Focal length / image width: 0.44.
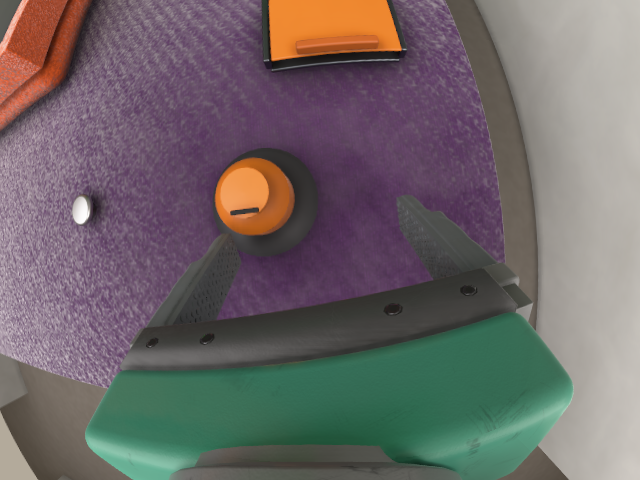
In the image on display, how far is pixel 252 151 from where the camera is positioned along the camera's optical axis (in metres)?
0.213

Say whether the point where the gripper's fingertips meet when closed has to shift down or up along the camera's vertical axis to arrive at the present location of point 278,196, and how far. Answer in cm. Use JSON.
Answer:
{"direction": "up", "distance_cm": 2.1}

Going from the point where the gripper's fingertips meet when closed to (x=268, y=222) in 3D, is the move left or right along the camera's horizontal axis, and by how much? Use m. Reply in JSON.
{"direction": "left", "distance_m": 0.030}

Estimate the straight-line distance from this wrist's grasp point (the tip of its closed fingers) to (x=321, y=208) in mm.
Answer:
36

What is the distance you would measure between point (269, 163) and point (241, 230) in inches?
1.87

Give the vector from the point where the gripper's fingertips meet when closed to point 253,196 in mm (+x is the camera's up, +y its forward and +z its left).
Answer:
(20, -19, 37)

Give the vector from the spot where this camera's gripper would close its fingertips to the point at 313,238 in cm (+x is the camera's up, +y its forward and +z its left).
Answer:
(-0.5, 3.2, 0.2)

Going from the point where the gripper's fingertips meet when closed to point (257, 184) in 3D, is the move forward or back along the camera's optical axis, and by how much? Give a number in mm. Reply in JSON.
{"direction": "back", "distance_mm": 19}

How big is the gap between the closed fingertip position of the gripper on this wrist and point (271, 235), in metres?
0.039

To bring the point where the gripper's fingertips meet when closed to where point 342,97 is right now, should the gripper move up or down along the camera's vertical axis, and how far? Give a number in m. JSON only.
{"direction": "up", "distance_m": 0.111}

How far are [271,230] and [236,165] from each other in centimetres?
5.0

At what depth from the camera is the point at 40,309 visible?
0.771 feet

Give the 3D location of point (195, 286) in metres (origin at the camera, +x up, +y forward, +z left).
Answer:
(-0.022, 0.125, 0.059)

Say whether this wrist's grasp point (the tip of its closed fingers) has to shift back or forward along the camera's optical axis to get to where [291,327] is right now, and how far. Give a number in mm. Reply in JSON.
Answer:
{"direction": "back", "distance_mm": 116}

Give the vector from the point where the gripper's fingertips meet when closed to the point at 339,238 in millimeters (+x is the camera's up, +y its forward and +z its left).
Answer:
(-5, 31, -18)

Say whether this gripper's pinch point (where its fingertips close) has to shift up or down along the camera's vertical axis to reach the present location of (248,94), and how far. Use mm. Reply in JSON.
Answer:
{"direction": "up", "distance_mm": 118}

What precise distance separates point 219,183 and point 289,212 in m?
0.052

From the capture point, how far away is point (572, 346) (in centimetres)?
70.1

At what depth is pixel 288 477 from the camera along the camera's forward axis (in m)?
0.028

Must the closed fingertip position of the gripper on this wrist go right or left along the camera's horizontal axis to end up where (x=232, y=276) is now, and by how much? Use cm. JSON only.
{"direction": "left", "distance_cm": 5.2}
